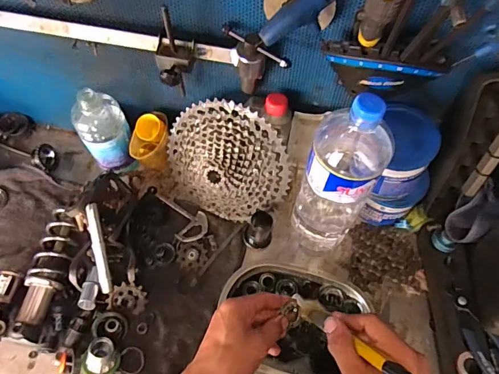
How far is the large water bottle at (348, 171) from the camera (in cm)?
53.2
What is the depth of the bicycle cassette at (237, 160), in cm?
60.4
